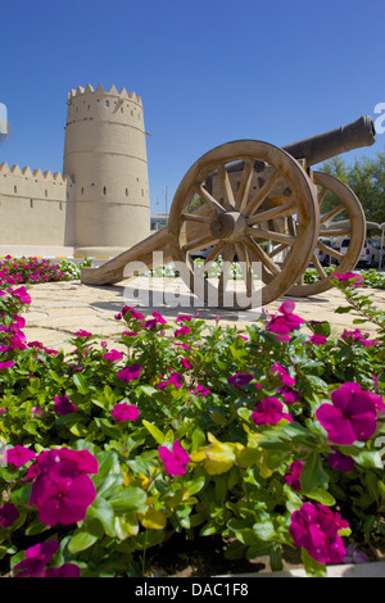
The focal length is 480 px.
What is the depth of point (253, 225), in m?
3.788
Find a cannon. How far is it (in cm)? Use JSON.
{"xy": [256, 221], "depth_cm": 371.1}
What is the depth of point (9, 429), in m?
1.719
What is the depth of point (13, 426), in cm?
170.7
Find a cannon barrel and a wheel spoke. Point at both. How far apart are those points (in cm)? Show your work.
Cannon barrel: at (324, 144), depth ≈ 418.0 cm
Wheel spoke: at (226, 270), depth ≈ 388.5 cm
Gap in the image plane ≈ 142.7 cm
Depth gap = 418.0 − 388.5 = 29.5 cm
Distance = √(gap in the image plane² + depth gap²) = √(142.7² + 29.5²) = 145.7 cm
